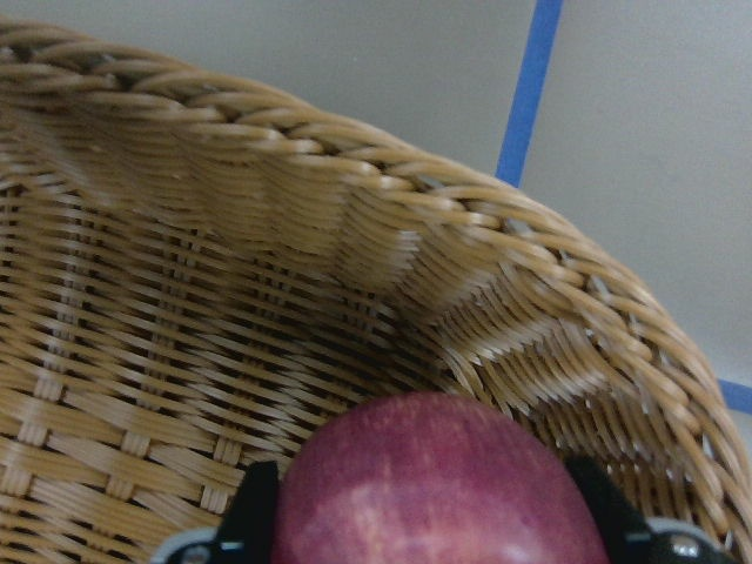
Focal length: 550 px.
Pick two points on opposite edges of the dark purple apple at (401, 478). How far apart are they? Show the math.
Actual size ~ 6.5 cm
Edges: (284, 478), (569, 478)
Size in pixels = 569 - 284 = 285 px
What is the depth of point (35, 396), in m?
0.189
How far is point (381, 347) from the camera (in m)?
0.194
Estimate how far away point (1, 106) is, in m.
0.147
